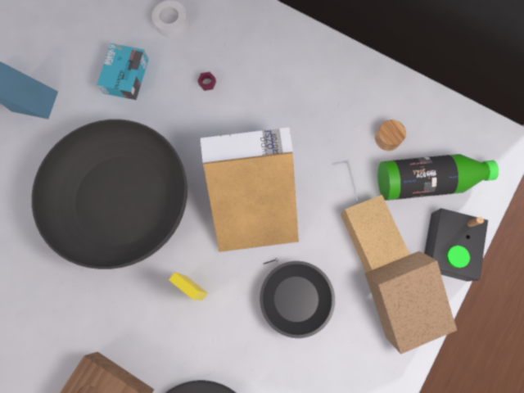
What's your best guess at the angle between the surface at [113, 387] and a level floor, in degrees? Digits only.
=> 0
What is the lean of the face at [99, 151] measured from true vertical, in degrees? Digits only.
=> 58
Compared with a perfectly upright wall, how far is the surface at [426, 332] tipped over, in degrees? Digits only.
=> 66
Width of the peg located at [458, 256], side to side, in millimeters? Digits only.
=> 29
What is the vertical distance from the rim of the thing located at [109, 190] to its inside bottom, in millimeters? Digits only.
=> 51
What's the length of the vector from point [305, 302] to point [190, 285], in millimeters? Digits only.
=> 175
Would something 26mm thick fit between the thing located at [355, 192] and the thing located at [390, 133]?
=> Yes.
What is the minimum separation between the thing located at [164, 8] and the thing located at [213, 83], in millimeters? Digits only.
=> 88
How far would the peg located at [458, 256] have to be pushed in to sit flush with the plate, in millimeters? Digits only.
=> 8
